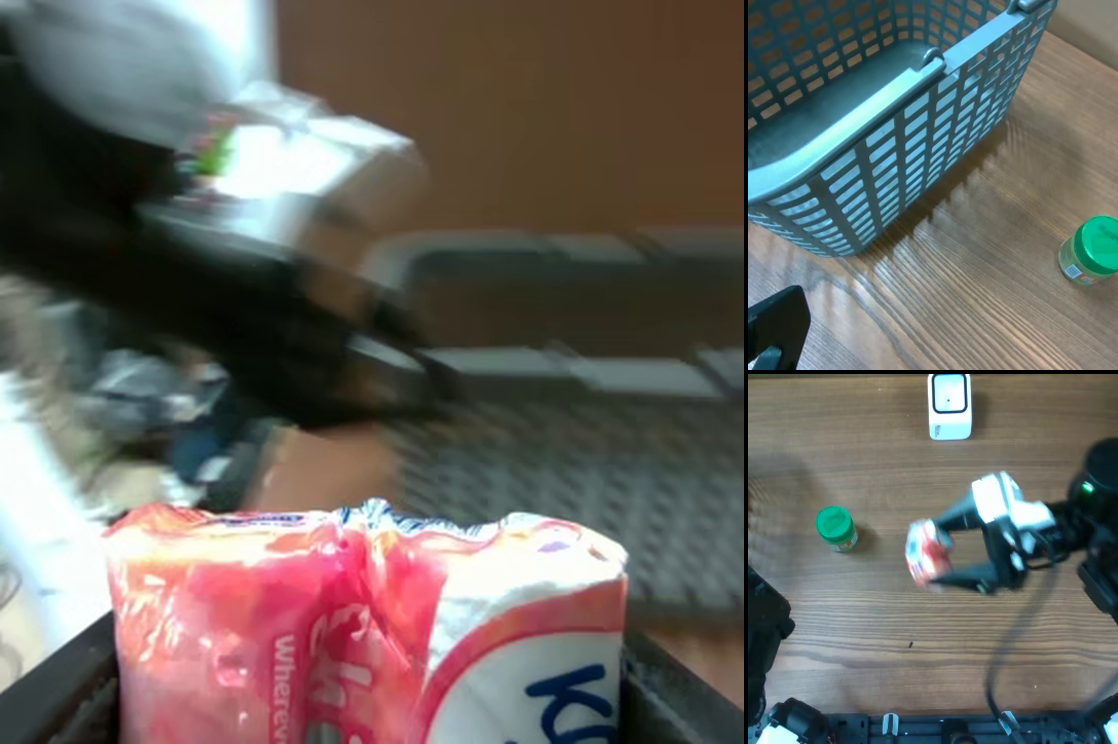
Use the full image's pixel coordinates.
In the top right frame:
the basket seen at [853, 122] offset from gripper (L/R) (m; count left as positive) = +0.069
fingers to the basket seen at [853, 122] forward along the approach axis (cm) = 11.2
